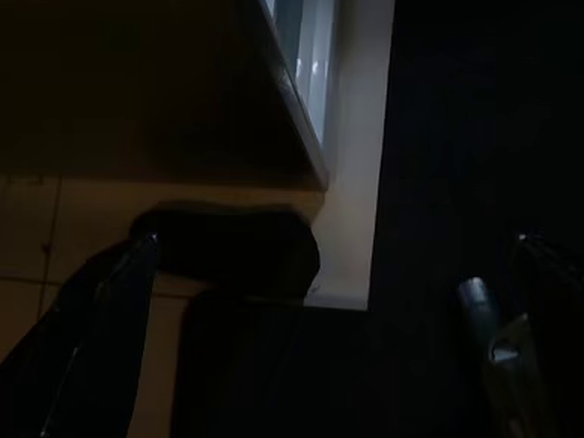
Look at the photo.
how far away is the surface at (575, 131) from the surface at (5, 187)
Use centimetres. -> 62.4
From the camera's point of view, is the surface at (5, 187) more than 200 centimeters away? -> no
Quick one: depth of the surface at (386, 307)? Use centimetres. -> 61.6
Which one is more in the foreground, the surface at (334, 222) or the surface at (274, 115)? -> surface at (274, 115)
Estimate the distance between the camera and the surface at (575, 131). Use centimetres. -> 62.4
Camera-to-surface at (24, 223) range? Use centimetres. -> 68.1
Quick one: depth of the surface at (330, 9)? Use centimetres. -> 61.1
